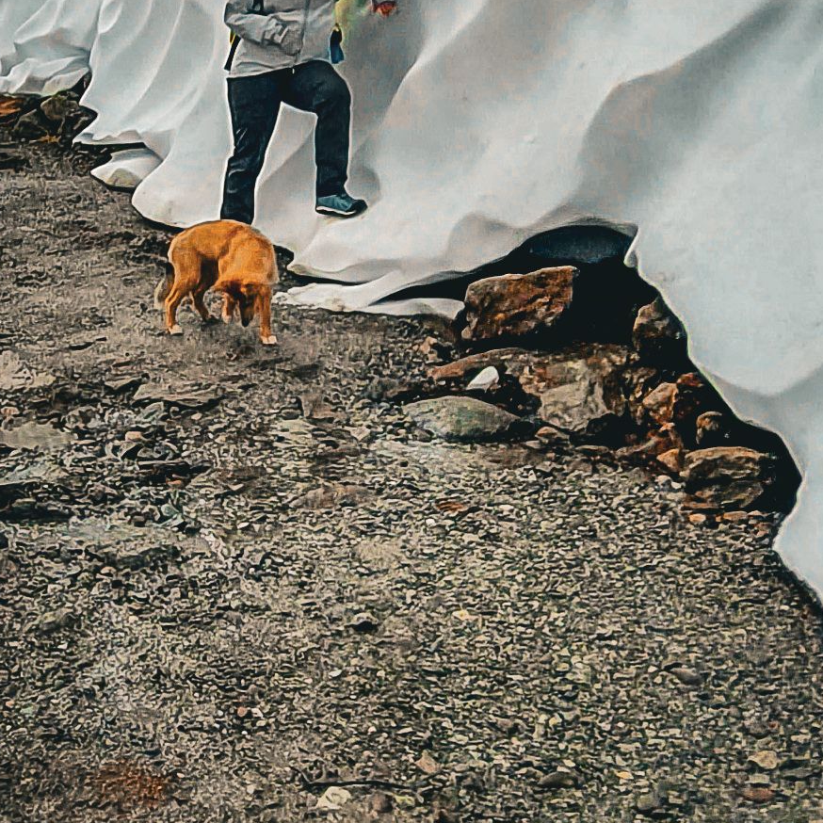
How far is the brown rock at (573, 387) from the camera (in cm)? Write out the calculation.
Edge pixels: (518, 380), (624, 380)
Actual size ≈ 28.9 cm
Size in pixels = 624 − 518 = 106 px
Focal length ≈ 1480 px
Depth = focal length × actual size ÷ size in pixels = 1480 × 28.9 ÷ 106 = 403.5 cm
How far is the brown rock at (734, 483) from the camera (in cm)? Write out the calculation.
Edge pixels: (680, 475), (775, 475)
Actual size ≈ 22.8 cm
Size in pixels = 775 − 680 = 95 px
Depth = focal length × actual size ÷ size in pixels = 1480 × 22.8 ÷ 95 = 355.2 cm
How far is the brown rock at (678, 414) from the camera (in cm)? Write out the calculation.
Edge pixels: (700, 376), (658, 435)
Actual size ≈ 18.9 cm
Size in pixels = √((700 − 658)² + (435 − 376)²) = 72 px
Depth = focal length × actual size ÷ size in pixels = 1480 × 18.9 ÷ 72 = 388.5 cm
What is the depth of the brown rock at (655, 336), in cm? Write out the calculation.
Edge pixels: (655, 298), (655, 366)
Actual size ≈ 18.5 cm
Size in pixels = 366 − 298 = 68 px
Depth = focal length × actual size ÷ size in pixels = 1480 × 18.5 ÷ 68 = 402.6 cm
